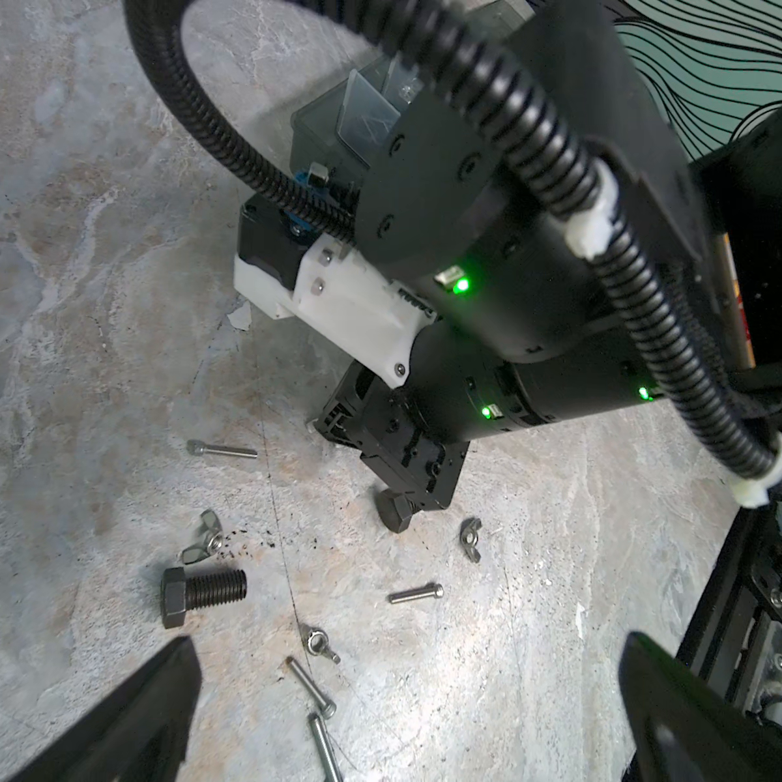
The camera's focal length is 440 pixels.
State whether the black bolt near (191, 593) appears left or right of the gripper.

Left.

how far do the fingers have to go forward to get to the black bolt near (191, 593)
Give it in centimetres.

9.7cm.

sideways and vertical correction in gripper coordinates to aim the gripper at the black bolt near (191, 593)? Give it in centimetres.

11.3cm left and 9.7cm down.

